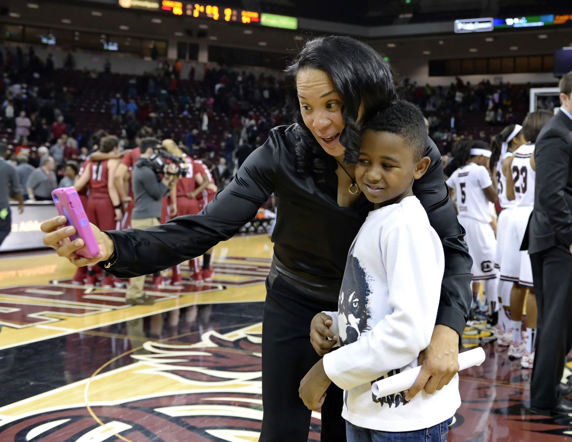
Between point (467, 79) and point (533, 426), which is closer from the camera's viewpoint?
point (533, 426)

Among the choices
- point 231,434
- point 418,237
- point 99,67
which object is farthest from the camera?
point 99,67

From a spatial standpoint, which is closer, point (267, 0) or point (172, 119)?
point (172, 119)

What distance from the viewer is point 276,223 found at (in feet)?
6.07

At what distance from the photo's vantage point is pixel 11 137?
1691 cm

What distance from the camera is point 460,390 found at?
374cm

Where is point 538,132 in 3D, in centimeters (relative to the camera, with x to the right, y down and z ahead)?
(180, -63, 416)

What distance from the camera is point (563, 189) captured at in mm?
3242

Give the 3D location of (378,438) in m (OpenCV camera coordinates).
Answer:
(0.22, 0.52, 1.39)

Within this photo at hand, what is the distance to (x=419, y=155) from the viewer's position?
1455mm

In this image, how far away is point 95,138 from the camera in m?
9.80

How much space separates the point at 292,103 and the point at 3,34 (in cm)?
2575

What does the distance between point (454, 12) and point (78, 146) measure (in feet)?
56.9

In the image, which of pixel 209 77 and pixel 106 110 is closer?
pixel 106 110

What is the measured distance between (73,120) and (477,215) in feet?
52.2

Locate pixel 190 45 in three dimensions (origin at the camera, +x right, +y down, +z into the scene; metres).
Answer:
(-4.38, -8.08, 26.72)

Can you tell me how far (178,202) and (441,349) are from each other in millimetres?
6537

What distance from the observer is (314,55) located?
1485mm

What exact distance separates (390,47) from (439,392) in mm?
28765

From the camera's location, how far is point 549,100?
11227mm

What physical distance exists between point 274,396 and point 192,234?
0.58m

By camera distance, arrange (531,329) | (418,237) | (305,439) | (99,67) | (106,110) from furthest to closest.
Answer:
(99,67) → (106,110) → (531,329) → (305,439) → (418,237)

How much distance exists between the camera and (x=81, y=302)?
6219 mm
